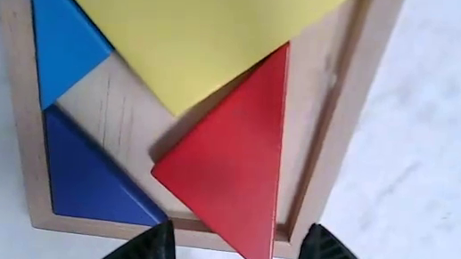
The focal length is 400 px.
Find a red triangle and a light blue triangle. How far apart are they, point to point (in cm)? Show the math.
Red triangle: at (232, 167), depth ~ 15.5 cm
Light blue triangle: at (65, 38), depth ~ 13.6 cm
Offset across the image ~ 7.2 cm
Depth offset = 15.5 - 13.6 = 1.9 cm
Total distance = sqrt(offset across the image**2 + depth offset**2) = sqrt(7.2**2 + 1.9**2) = 7.4 cm
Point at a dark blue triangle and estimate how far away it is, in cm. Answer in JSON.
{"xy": [87, 181], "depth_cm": 16.7}
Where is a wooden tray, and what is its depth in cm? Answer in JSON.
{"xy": [30, 136], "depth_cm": 15.6}
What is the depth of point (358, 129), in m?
0.152
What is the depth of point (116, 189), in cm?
16.7
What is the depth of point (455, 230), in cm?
17.6
